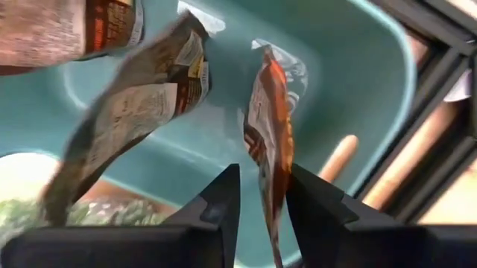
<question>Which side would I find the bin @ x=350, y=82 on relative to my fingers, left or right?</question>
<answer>right</answer>
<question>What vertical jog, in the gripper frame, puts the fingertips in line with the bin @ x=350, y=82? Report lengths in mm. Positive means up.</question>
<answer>33</answer>
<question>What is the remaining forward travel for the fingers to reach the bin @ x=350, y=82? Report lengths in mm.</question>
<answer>50</answer>
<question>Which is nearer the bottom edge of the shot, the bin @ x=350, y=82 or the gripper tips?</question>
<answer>the gripper tips</answer>
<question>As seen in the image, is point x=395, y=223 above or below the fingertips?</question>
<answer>below</answer>
